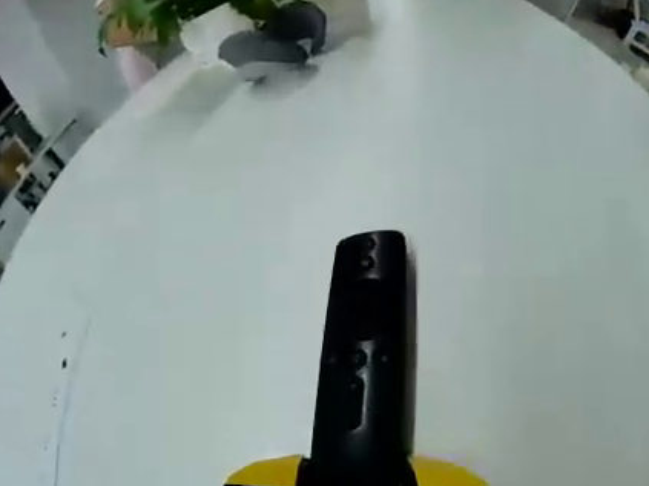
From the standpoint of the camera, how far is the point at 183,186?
0.285 meters

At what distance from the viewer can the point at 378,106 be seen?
0.880 ft

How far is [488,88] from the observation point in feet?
0.830

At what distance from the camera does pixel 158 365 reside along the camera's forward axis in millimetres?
174

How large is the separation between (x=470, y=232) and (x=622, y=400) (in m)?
0.121

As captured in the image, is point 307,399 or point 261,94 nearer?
point 307,399

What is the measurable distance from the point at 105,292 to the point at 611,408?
35.9 centimetres

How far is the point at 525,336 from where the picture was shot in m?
0.123

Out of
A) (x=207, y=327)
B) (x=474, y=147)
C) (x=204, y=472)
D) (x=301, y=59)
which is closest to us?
(x=204, y=472)

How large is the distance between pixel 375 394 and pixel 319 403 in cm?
2.2

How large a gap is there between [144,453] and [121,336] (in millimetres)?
90

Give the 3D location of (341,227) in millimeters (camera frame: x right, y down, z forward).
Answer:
(10, -9, 192)

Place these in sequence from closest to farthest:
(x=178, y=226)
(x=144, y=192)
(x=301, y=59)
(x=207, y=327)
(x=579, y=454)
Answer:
(x=579, y=454)
(x=207, y=327)
(x=178, y=226)
(x=144, y=192)
(x=301, y=59)

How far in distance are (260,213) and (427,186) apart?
113 millimetres

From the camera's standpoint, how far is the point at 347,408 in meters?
0.106

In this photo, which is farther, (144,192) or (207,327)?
(144,192)

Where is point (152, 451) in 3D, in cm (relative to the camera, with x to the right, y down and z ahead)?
(-10.6, 11.4, 14.1)

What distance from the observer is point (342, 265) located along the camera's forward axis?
0.148 m

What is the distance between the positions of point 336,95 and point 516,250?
0.232m

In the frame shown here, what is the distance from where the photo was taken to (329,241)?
0.189 m

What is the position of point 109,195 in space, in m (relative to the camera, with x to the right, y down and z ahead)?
(-0.280, -0.073, 0.353)

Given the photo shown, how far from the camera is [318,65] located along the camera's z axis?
1.229ft

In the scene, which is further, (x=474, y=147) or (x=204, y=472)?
(x=474, y=147)
